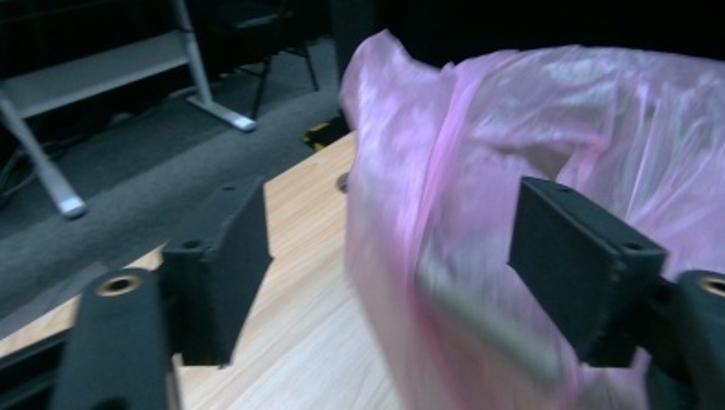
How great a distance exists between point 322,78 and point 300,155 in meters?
0.77

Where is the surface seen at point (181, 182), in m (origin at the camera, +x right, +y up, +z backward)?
(-0.716, 0.088, -1.567)

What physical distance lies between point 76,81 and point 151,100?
0.46m

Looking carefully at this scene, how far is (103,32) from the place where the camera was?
1.65 meters

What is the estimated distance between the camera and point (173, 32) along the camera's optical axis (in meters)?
1.82

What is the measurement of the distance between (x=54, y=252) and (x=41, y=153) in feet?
1.63

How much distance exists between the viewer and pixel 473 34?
3.710 ft

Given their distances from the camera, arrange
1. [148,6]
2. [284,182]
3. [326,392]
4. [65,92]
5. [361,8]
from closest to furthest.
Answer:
[326,392]
[284,182]
[361,8]
[65,92]
[148,6]

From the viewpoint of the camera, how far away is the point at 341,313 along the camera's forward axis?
344 millimetres

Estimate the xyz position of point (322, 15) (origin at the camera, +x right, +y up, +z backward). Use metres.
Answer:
(-0.237, 1.138, -2.370)

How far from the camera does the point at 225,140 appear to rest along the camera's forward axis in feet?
5.89

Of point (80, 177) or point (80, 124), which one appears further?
point (80, 124)

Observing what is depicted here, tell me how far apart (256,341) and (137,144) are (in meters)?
1.78

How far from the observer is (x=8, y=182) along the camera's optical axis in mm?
1538

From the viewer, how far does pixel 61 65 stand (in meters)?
1.52

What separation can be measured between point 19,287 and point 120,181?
0.53 m

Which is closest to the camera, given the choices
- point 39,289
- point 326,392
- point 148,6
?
point 326,392

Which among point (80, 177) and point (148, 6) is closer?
point (80, 177)

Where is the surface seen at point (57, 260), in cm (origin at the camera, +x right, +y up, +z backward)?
(-98.0, -17.8, -126.8)

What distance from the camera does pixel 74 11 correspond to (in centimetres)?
153.6

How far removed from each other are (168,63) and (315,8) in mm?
901

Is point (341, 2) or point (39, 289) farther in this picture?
point (341, 2)

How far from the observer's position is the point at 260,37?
2.21 meters
